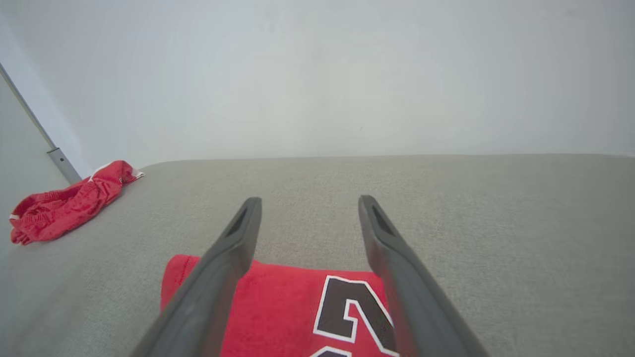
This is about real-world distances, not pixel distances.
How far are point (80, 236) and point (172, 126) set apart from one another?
499mm

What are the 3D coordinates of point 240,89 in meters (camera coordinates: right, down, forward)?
(-0.206, -0.280, 0.638)

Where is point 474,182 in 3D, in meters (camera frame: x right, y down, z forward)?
(0.211, -0.017, 0.324)

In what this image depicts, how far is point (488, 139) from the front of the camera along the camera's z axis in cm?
53.7

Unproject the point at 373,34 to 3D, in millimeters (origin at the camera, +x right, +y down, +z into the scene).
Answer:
(113, -333, 496)

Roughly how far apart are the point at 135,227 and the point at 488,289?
1.469 ft

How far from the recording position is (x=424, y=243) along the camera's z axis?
0.250 metres

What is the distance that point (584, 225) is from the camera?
0.781ft

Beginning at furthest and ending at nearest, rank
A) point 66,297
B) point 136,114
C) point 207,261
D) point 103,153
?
point 103,153
point 136,114
point 66,297
point 207,261

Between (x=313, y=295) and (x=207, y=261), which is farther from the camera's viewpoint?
(x=313, y=295)

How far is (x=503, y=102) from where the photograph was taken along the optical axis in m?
0.493

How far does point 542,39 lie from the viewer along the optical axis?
424mm

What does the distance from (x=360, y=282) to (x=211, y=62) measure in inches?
26.51

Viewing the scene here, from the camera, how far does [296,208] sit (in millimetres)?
330

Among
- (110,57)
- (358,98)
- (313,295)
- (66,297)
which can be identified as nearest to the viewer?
(313,295)

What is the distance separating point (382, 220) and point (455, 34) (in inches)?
21.37

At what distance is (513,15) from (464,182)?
35.7 centimetres

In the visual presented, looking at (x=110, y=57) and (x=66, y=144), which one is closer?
(x=110, y=57)

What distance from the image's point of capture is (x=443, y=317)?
5.9 cm

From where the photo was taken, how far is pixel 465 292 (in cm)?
20.2

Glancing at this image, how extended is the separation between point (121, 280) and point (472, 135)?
682 millimetres

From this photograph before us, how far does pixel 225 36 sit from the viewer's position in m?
0.578

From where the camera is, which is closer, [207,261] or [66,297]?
[207,261]
